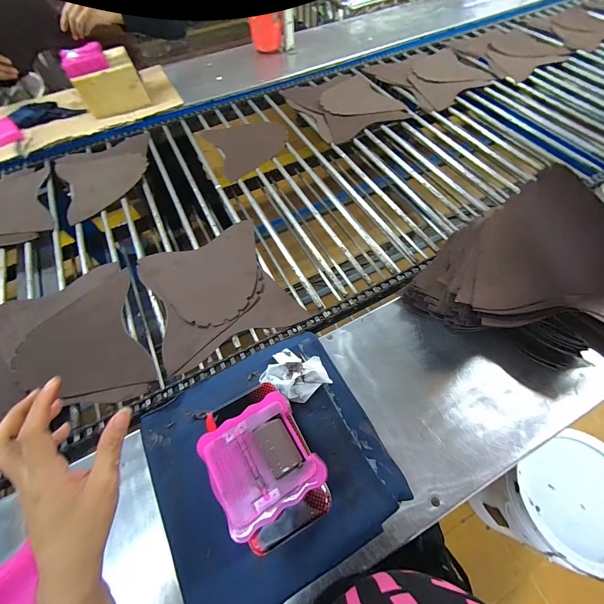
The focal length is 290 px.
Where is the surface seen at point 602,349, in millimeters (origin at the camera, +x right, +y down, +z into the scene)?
(418, 66, 401)

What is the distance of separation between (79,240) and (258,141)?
1.741ft

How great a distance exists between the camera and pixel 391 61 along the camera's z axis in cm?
103.8

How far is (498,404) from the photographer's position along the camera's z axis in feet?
1.472

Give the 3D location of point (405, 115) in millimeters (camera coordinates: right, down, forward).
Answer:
(308, -557, 860)

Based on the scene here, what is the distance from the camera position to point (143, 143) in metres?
0.855

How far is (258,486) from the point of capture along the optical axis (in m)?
0.291

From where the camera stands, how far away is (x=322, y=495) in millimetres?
313

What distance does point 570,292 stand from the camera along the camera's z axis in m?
0.399

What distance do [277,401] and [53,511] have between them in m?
0.200

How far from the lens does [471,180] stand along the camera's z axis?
0.719 m

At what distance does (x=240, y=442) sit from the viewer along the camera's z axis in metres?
0.310

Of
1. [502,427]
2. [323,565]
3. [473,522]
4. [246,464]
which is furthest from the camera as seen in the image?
[473,522]

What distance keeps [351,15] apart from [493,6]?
598mm

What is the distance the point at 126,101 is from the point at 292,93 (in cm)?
50.2

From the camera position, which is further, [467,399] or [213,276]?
[213,276]

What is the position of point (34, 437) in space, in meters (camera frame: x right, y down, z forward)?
(-0.203, 0.103, 0.219)

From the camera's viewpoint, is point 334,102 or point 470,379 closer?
point 470,379

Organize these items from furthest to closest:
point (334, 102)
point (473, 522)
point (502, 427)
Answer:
point (473, 522) > point (334, 102) > point (502, 427)

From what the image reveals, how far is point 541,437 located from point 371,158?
0.702 metres

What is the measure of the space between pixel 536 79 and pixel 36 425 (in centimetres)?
145.8

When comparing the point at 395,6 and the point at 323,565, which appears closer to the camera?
the point at 323,565

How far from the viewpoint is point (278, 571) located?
1.155 feet
